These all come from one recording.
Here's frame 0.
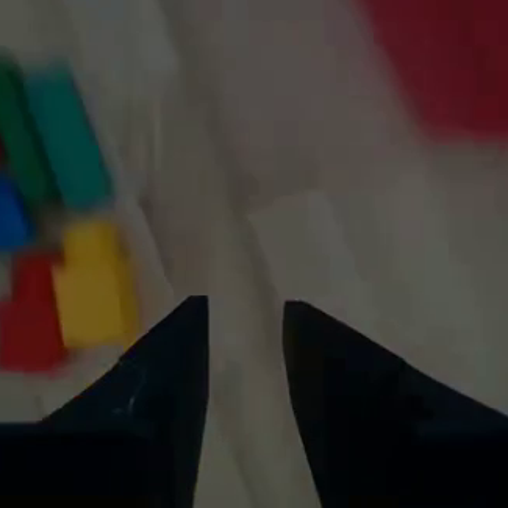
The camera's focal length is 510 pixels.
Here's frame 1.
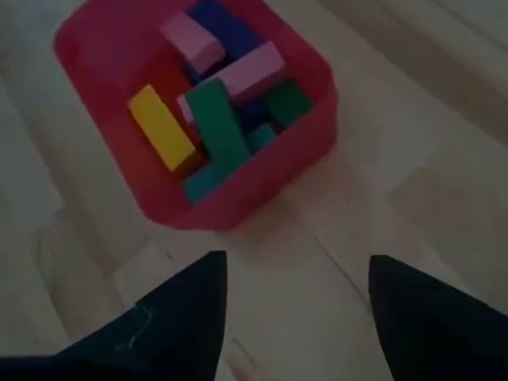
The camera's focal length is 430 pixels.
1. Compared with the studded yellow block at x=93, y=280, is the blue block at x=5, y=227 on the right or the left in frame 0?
Left.
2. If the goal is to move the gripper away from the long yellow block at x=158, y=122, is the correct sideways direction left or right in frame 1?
Right.
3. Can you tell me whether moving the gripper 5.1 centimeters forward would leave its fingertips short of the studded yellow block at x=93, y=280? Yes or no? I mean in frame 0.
Yes.
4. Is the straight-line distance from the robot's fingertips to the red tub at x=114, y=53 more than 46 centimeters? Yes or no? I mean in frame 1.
No.
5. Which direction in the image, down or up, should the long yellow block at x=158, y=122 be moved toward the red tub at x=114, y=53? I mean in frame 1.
Up.
